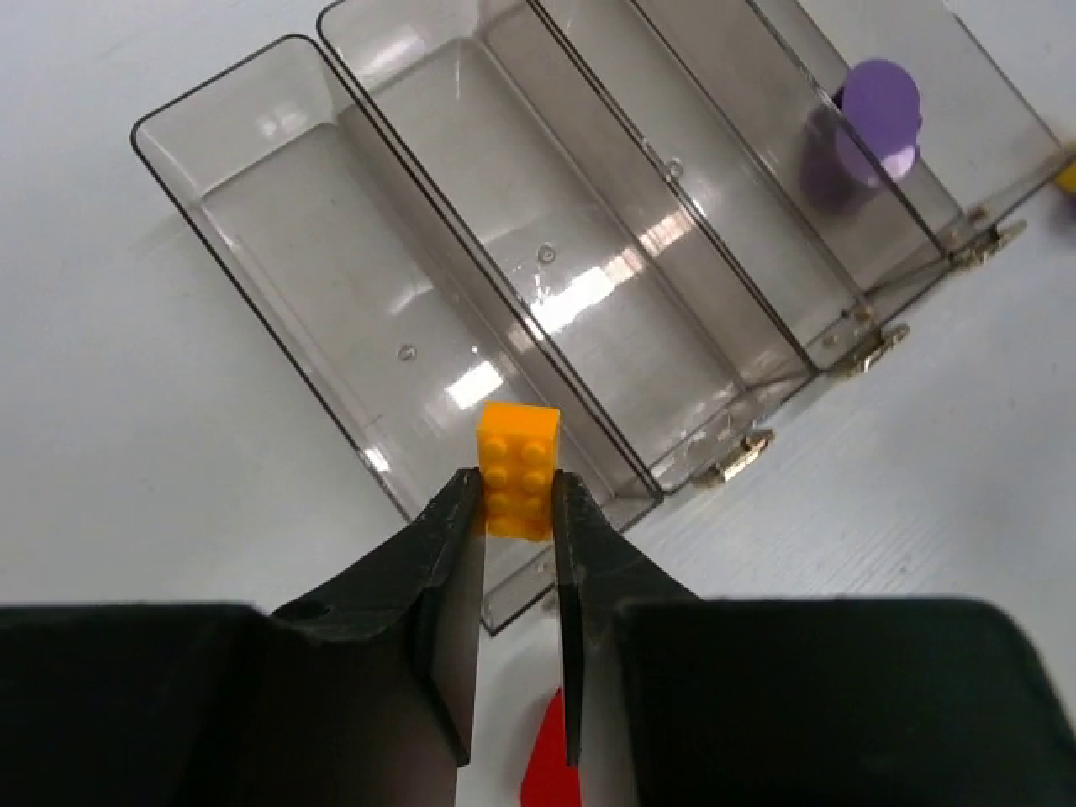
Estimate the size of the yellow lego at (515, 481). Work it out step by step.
Actual size ≈ 2.8 cm
Edge pixels: (513, 537), (519, 405)
Apparent size = sqrt((519 - 513)^2 + (537 - 405)^2) = 132 px
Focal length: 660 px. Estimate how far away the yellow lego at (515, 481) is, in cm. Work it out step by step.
Distance = focal length * actual size / apparent size = 660 * 2.8 / 132 = 14.0 cm
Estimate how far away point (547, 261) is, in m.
0.31
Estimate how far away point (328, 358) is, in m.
0.29
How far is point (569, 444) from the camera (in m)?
0.30
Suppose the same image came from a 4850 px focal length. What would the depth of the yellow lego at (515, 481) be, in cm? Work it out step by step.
Distance = focal length * actual size / apparent size = 4850 * 2.8 / 132 = 102.9 cm
